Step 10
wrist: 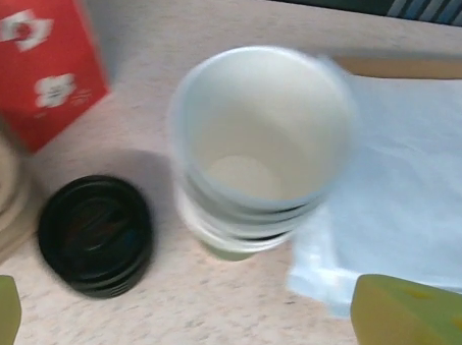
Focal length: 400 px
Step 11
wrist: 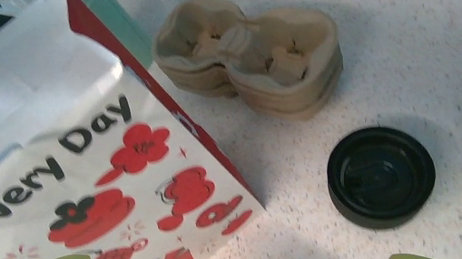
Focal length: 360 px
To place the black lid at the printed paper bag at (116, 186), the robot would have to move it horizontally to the left in the image.
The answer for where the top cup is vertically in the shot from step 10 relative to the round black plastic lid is up.
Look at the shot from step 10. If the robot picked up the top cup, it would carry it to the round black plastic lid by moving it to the left in the frame.
